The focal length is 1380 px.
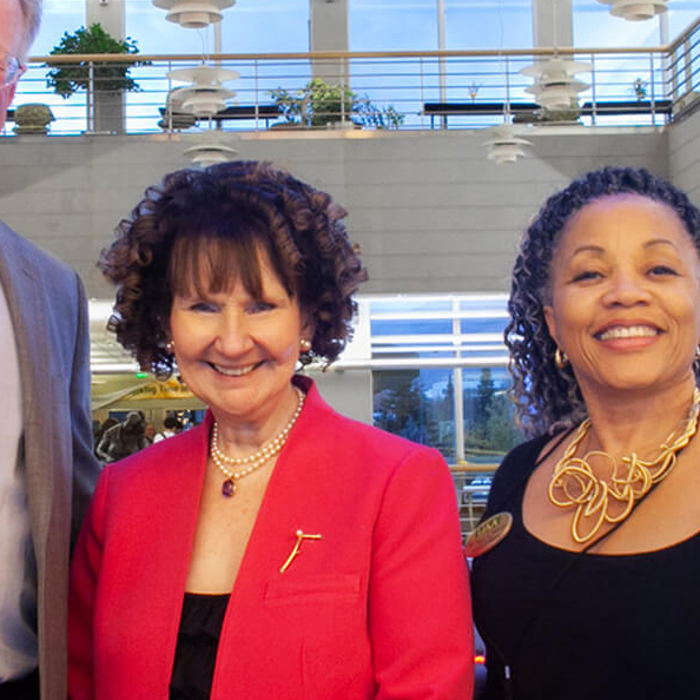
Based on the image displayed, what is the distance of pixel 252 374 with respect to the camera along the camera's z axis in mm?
1935

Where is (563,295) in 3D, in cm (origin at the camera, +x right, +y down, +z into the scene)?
(34, -9, 221)

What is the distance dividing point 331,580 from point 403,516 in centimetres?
13

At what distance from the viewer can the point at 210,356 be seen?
6.36 ft

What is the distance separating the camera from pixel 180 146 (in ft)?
46.4

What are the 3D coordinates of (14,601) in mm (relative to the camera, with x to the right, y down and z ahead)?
(-487, 365, 2008)

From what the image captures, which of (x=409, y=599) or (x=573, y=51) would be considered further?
(x=573, y=51)

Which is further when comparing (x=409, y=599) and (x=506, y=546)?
(x=506, y=546)

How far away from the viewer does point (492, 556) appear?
2.23 metres

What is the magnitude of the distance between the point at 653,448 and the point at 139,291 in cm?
83

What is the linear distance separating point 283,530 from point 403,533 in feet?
0.55

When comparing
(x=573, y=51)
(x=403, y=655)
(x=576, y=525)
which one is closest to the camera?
(x=403, y=655)

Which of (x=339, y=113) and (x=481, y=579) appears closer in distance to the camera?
(x=481, y=579)

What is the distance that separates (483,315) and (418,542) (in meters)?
16.8

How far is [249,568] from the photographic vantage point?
189 cm

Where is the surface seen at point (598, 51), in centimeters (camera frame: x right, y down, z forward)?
(258, -311, 1427)

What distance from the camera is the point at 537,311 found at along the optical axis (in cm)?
244

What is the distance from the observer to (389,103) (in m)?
15.6

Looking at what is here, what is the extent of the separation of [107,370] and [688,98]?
799 centimetres

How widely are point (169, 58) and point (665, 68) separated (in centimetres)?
560

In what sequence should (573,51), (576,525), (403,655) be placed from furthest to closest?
(573,51) → (576,525) → (403,655)

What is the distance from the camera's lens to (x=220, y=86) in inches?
543

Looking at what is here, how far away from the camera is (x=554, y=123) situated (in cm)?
1464
